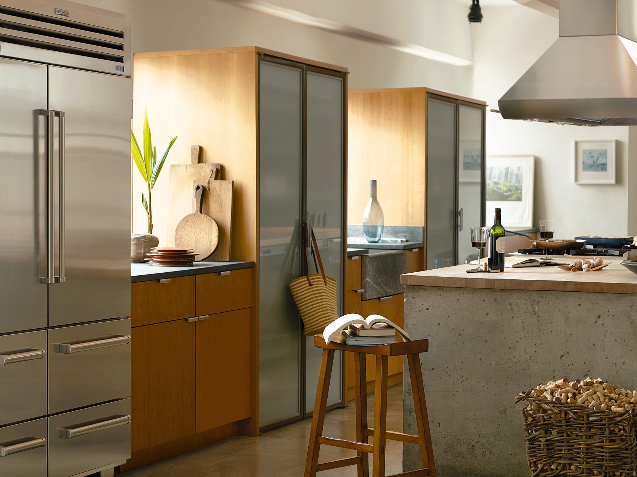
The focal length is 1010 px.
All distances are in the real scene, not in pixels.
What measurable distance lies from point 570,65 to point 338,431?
7.84 feet

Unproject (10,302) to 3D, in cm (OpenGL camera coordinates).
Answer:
(-116, -24, -384)

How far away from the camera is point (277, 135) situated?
18.2ft

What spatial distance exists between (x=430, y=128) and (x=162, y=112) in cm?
263

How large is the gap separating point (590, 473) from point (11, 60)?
2.71 meters

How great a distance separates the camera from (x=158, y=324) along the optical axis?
187 inches

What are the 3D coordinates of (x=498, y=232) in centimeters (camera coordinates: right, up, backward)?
(83, 3, -468)

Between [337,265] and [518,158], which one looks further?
[518,158]

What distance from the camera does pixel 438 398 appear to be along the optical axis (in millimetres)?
4492

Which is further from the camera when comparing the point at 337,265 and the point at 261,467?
the point at 337,265

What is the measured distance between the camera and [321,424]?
421 centimetres

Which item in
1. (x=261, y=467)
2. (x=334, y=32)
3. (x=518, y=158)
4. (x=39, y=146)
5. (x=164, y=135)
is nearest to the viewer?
(x=39, y=146)

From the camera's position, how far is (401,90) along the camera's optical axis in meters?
7.61

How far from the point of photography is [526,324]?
4.35m

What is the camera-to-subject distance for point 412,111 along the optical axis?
24.7 ft

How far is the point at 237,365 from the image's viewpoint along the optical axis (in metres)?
5.34

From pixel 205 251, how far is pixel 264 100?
0.87 meters

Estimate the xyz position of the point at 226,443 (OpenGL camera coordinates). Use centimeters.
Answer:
(-48, -107, -527)

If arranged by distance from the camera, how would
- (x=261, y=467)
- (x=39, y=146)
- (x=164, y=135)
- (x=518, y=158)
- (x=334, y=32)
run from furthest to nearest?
(x=518, y=158), (x=334, y=32), (x=164, y=135), (x=261, y=467), (x=39, y=146)

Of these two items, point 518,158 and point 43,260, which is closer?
point 43,260

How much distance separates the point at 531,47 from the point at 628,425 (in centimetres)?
695

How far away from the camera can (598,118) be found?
18.7ft

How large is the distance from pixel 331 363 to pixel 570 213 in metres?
6.35
